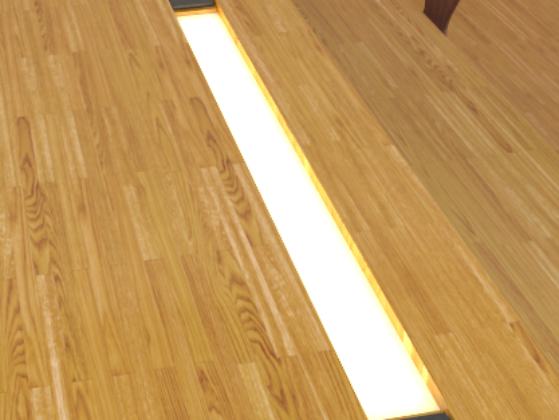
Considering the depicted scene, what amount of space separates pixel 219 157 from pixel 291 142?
141 mm

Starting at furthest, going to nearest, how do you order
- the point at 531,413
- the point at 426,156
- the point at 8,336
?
the point at 426,156
the point at 8,336
the point at 531,413

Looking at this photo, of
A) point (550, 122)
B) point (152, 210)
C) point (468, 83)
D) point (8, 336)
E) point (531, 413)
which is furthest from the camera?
point (550, 122)

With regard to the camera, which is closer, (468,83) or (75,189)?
(75,189)

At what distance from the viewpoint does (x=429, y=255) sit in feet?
5.21

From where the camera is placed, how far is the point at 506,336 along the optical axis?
1430 millimetres

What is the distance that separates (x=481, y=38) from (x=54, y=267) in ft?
11.1

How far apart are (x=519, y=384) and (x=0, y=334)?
2.04 ft

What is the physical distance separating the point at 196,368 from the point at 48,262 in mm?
315

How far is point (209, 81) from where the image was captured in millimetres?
2144

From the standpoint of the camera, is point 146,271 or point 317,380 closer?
point 317,380

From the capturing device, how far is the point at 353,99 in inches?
79.4

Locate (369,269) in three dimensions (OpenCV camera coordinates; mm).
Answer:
(117, 78, 1562)

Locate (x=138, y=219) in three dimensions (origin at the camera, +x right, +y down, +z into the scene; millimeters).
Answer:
(-199, 14, 1678)

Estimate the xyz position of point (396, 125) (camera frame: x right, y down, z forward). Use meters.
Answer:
(0.25, -0.18, 2.65)

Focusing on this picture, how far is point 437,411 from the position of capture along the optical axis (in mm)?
1328

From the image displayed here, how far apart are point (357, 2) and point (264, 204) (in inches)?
67.2

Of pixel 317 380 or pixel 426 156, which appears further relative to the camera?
pixel 426 156

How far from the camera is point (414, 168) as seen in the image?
8.11 ft

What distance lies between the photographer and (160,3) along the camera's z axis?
2.42 m

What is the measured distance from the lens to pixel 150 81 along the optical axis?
82.4 inches

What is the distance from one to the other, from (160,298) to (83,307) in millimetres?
97

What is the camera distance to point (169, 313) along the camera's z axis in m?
1.48
